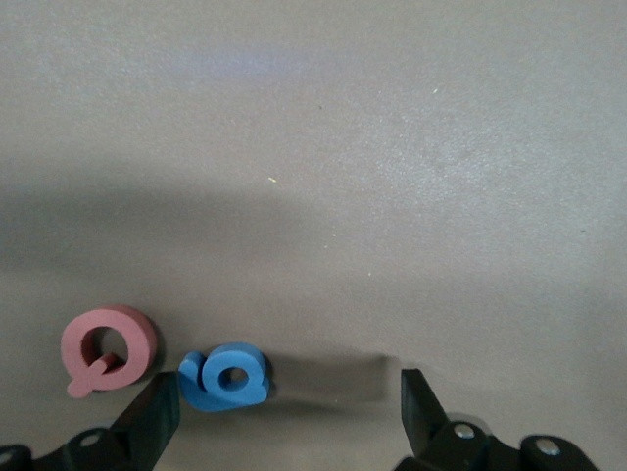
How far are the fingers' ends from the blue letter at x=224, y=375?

Approx. 2.9cm.

